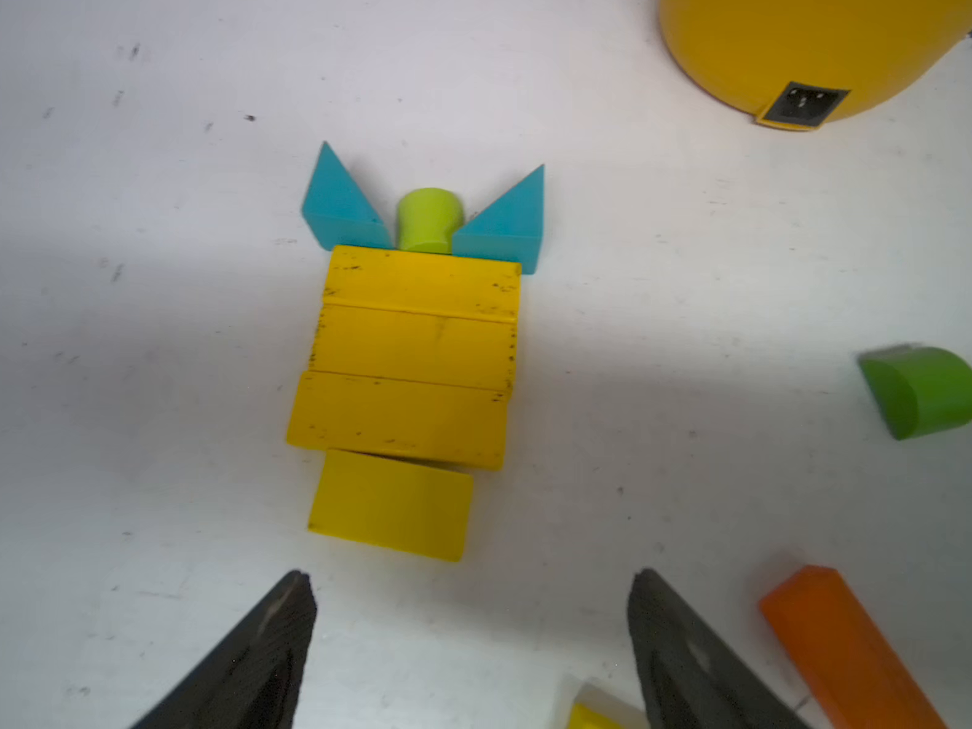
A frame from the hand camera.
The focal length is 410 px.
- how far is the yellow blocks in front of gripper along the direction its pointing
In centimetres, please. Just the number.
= 10.1
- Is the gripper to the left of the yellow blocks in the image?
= No
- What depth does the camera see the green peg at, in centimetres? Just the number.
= 20.0
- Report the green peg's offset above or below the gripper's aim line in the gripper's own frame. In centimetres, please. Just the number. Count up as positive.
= +5.5
